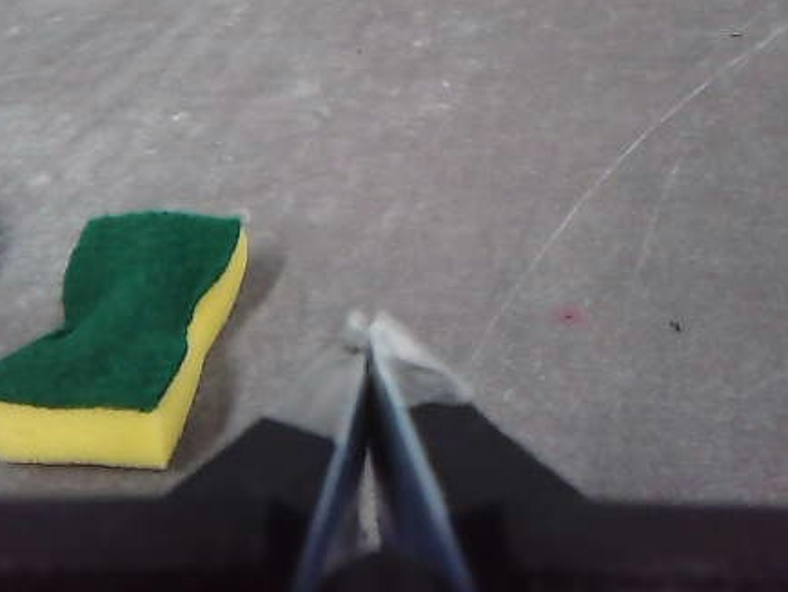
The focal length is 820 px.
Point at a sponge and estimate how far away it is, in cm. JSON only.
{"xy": [98, 393], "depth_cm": 26.5}
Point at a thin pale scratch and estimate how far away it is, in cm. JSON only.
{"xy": [778, 31], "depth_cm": 47.6}
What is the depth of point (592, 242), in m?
0.337
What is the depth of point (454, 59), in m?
0.501
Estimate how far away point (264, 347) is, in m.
0.310
